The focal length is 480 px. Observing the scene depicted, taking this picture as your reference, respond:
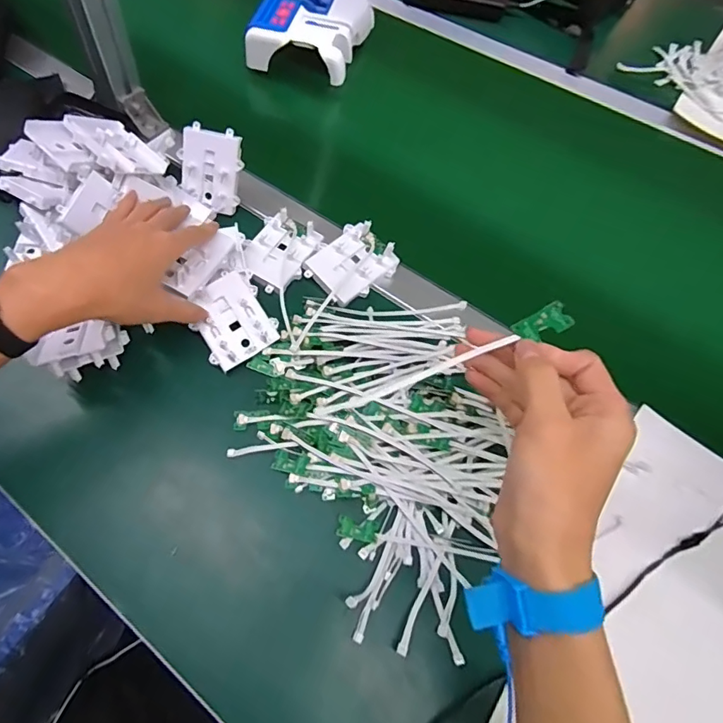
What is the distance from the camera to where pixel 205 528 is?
0.374 meters

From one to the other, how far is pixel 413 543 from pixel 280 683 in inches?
5.21

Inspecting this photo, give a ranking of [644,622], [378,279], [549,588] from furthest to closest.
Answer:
1. [378,279]
2. [644,622]
3. [549,588]

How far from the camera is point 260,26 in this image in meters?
0.569

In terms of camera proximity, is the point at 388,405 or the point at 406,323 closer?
the point at 388,405

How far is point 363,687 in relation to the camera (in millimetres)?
355

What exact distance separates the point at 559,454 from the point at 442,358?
194 millimetres

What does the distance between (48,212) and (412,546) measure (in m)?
0.428

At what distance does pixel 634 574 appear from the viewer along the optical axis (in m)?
0.412

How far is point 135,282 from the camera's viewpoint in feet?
1.106

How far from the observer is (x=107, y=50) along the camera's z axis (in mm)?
455

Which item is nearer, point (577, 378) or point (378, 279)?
point (577, 378)

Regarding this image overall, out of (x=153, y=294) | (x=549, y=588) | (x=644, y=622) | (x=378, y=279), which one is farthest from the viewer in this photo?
(x=378, y=279)

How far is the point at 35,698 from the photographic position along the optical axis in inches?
21.46

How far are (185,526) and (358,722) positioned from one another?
0.176m

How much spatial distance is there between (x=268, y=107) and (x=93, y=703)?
2.431ft

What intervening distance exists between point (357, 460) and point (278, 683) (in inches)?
6.28

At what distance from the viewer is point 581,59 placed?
688 mm

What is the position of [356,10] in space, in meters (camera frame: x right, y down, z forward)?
(-0.009, -0.481, 0.622)

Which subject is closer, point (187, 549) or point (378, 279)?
point (187, 549)

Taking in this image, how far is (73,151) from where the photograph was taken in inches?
15.56

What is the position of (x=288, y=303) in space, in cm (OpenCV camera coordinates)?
(-7.5, -5.9, 46.9)

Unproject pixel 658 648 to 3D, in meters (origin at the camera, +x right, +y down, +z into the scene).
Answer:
(0.205, 0.200, 0.393)
